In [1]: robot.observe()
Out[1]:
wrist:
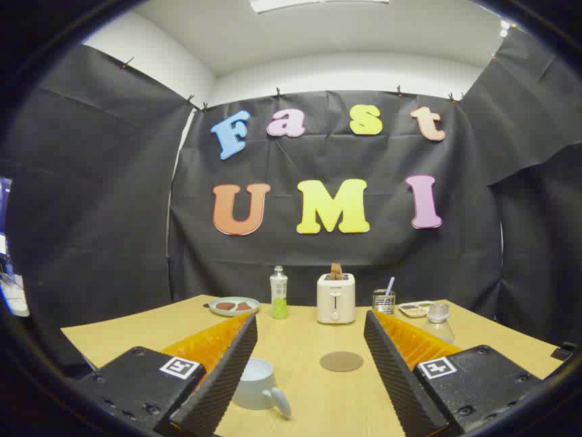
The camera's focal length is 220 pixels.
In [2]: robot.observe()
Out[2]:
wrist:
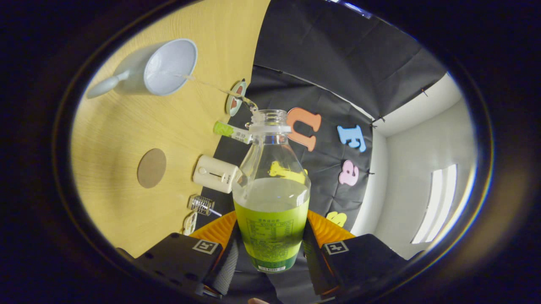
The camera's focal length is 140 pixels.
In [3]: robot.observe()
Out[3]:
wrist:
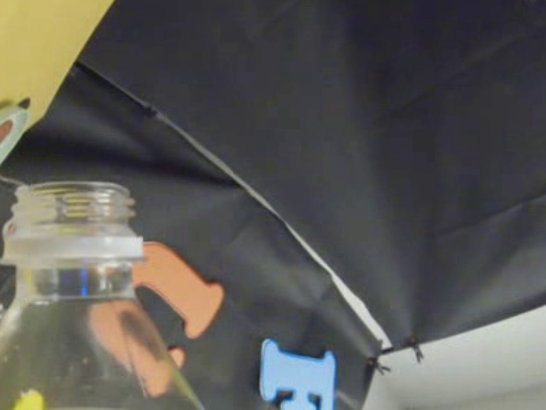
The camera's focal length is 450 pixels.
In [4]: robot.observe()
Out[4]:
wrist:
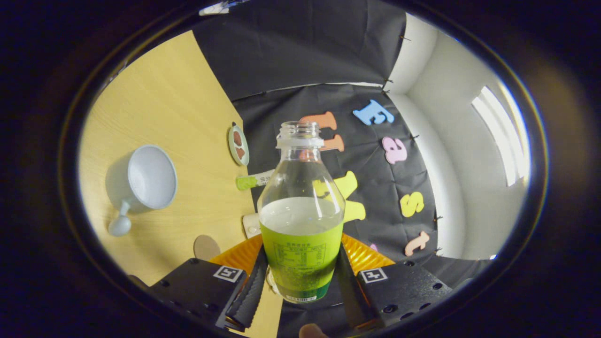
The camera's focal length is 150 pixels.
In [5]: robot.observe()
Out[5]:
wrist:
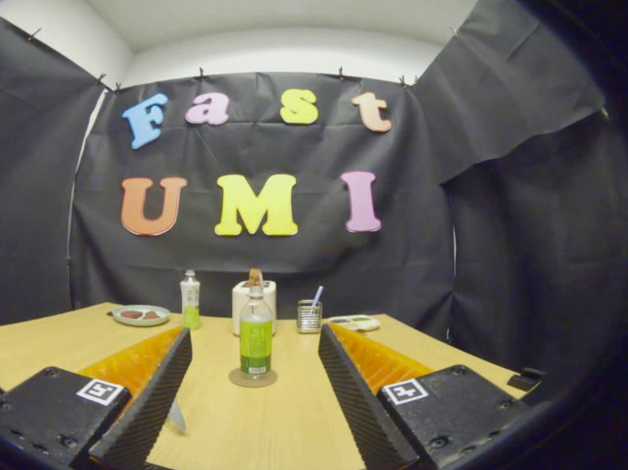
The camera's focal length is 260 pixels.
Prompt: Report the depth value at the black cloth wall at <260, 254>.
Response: 99.5 centimetres

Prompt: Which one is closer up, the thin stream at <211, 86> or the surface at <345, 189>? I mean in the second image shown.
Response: The thin stream at <211, 86>

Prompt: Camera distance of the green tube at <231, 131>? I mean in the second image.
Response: 56.5 centimetres

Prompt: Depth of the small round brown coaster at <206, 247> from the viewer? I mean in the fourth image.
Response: 28.1 centimetres

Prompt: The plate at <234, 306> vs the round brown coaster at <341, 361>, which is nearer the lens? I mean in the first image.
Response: The round brown coaster

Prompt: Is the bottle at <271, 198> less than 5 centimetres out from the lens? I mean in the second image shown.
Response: No

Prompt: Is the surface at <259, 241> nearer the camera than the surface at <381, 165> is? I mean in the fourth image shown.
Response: Yes

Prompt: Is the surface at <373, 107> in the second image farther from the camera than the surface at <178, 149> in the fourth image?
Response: Yes

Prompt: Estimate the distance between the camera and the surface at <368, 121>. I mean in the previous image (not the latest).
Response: 102.9 centimetres

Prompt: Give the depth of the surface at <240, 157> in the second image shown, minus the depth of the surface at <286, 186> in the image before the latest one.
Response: 69.2 centimetres

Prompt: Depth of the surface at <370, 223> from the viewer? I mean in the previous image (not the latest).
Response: 82.9 centimetres

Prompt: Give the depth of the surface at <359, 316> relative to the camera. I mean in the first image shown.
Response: 68.4 centimetres

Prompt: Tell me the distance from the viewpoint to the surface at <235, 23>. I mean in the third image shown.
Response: 97.0 centimetres

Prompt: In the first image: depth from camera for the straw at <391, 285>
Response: 73.0 centimetres

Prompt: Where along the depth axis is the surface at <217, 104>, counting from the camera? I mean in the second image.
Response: 55.4 centimetres

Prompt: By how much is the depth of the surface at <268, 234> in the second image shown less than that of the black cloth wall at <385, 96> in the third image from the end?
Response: 96.5 centimetres

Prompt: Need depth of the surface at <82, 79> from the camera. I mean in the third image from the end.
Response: 101.0 centimetres

